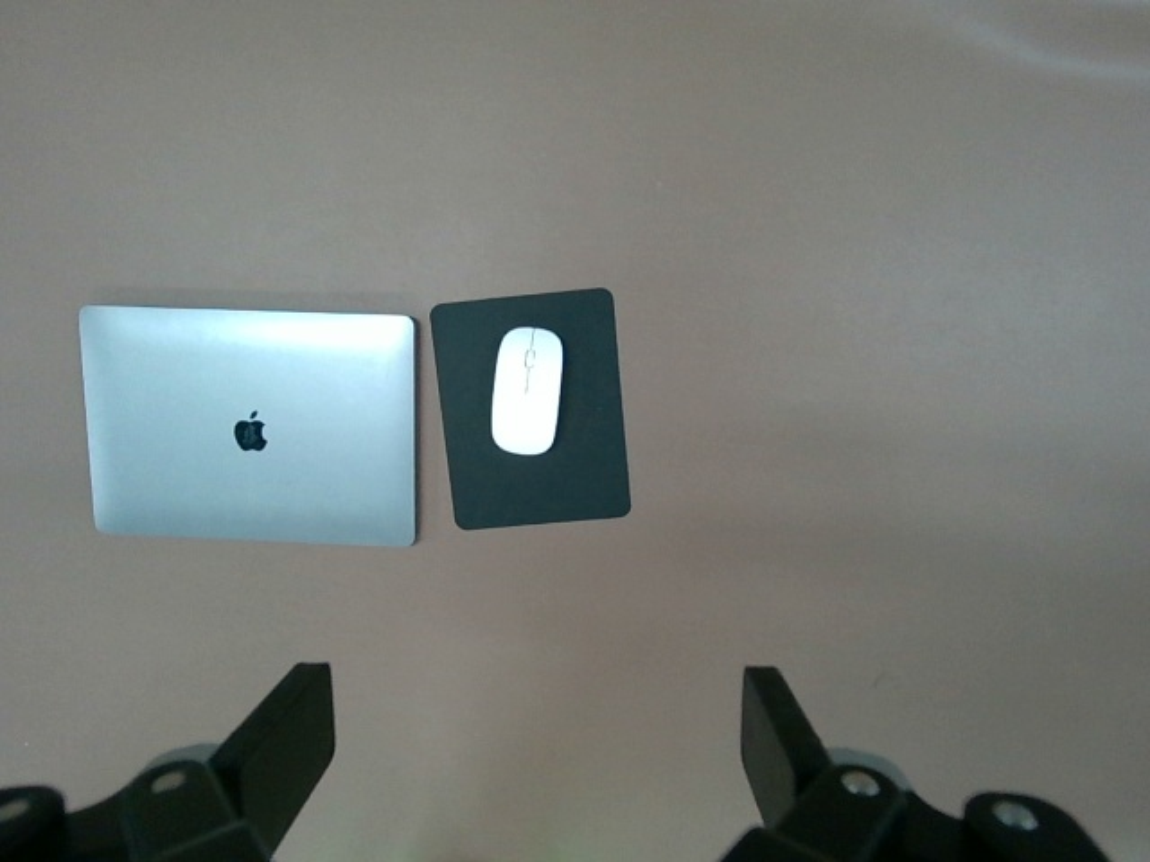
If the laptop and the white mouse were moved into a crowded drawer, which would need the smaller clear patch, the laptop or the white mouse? the white mouse
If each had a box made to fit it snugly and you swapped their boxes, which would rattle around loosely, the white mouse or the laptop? the white mouse
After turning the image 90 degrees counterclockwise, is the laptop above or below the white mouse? below
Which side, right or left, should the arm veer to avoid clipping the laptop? right
